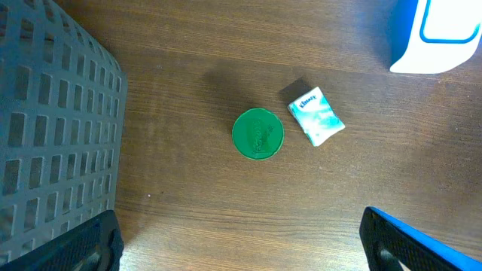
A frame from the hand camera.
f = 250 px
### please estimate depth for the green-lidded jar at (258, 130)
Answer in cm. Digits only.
31

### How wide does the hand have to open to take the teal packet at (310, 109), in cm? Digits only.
5

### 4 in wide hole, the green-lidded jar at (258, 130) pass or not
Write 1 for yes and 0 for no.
1

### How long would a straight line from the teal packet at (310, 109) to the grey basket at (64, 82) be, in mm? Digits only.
303

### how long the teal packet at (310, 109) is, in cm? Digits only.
7

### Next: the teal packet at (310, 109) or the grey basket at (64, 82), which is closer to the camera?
grey basket

